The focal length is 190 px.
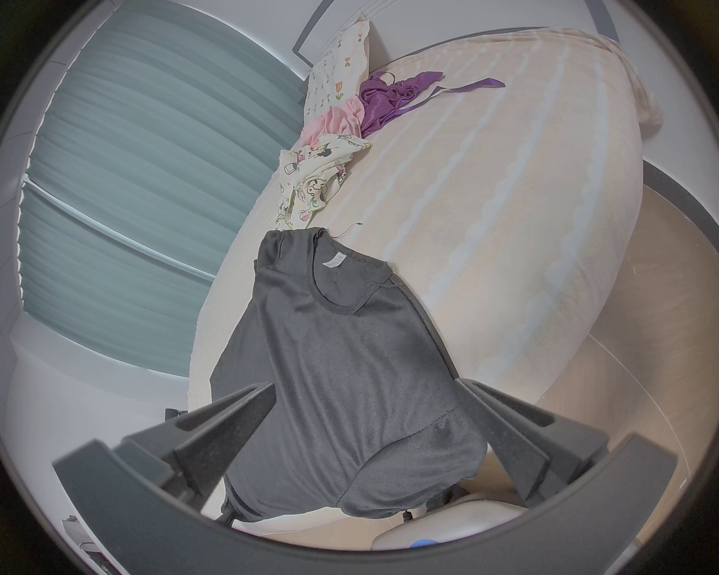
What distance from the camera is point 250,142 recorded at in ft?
3.696

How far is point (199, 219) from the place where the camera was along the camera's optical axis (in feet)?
4.015

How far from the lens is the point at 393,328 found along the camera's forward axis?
0.173 metres

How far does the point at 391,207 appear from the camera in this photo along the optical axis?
24.1cm

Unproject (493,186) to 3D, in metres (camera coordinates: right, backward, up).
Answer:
(0.133, -0.155, 0.101)

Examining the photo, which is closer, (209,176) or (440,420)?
(440,420)

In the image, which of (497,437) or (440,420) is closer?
(497,437)

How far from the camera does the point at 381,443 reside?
14.1 centimetres

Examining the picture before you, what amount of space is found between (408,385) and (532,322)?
0.349 feet

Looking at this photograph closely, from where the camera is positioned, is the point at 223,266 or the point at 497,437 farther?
the point at 223,266

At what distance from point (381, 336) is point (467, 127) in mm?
297

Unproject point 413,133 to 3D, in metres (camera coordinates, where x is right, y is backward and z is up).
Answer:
(0.093, -0.272, 0.265)

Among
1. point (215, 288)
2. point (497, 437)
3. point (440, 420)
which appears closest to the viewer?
point (497, 437)

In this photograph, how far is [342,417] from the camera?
173mm

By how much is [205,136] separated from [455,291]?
1.787 metres

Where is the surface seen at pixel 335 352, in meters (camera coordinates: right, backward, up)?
(-0.026, -0.212, -0.073)

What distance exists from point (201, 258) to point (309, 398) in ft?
5.871

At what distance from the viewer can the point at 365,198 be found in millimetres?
285

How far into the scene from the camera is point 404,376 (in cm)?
15.2

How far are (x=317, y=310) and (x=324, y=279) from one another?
4.5 cm

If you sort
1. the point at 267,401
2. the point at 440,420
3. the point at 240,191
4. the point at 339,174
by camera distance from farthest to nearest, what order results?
the point at 240,191 → the point at 339,174 → the point at 440,420 → the point at 267,401

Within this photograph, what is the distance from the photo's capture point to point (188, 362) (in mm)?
1753

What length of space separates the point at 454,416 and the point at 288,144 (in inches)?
71.76
